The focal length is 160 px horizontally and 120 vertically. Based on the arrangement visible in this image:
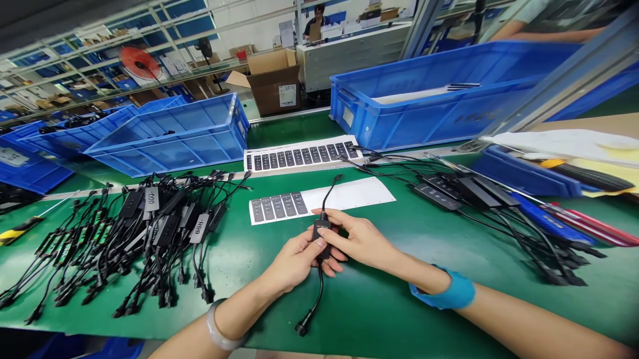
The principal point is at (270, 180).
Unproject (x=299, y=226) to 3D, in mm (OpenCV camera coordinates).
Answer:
(60, 127, 326)

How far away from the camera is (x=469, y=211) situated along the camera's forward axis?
0.282 meters

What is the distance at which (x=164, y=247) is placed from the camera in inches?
12.51

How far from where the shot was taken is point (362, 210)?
1.066 ft

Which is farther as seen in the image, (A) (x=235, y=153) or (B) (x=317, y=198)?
(A) (x=235, y=153)

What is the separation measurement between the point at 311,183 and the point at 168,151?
0.464 meters

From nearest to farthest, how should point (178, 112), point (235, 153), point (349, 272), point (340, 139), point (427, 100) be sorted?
point (349, 272) < point (427, 100) < point (340, 139) < point (235, 153) < point (178, 112)

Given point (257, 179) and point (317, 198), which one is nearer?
point (317, 198)

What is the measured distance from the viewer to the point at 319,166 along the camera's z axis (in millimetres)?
430

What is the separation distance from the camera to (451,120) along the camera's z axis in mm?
365

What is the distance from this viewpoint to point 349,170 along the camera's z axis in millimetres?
397

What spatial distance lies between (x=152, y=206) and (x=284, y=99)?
2.405ft

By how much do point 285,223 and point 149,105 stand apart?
1798 millimetres

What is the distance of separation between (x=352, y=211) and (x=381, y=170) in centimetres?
16.4

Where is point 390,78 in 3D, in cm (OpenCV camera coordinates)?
(40.0, -44.6, 52.3)

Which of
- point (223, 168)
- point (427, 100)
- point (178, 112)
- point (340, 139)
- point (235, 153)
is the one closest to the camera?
point (427, 100)

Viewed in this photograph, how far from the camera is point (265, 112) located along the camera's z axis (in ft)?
2.497

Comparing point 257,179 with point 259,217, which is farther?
point 257,179

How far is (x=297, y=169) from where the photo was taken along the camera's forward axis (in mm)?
442

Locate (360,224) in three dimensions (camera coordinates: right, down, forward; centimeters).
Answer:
(12.4, 8.1, 21.6)

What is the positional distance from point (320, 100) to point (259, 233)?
0.810 metres

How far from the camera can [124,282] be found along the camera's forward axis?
1.055 feet

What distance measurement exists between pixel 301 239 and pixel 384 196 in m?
0.224
